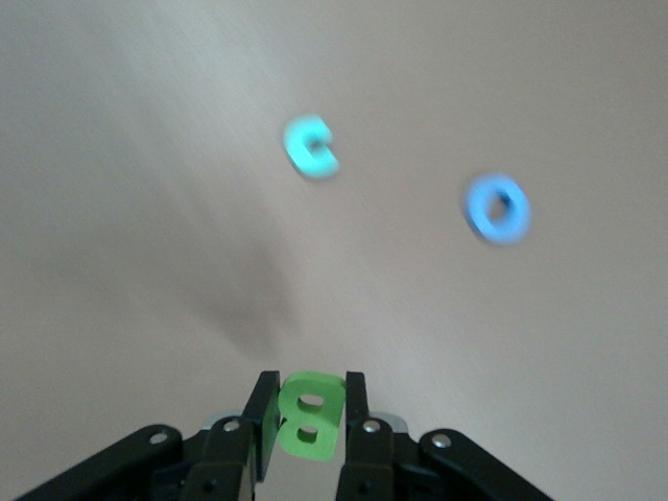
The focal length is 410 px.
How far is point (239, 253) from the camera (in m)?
0.199
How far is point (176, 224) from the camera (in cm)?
19.4
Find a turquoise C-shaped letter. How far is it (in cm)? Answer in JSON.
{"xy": [307, 138], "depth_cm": 19.9}
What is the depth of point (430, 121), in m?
0.209
